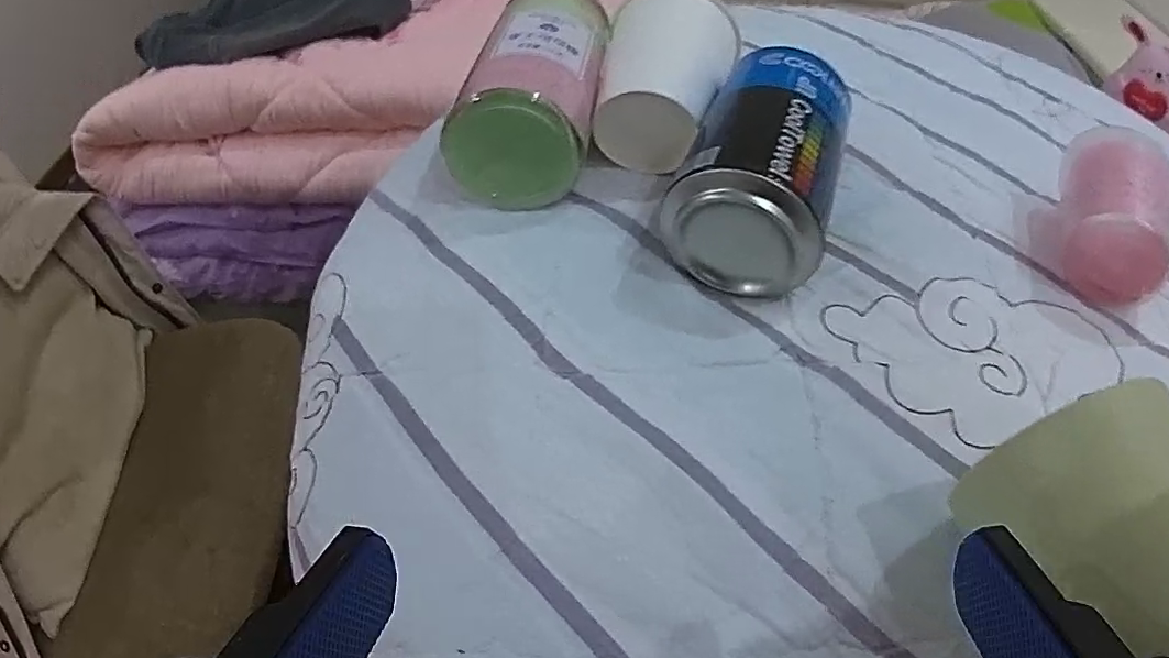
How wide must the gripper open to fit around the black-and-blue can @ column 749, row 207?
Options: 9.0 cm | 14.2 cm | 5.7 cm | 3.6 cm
5.7 cm

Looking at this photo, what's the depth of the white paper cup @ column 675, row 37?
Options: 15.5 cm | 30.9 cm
30.9 cm

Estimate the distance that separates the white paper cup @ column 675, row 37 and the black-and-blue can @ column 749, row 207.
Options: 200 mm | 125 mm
125 mm

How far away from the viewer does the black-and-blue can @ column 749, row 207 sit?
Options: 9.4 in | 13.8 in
9.4 in

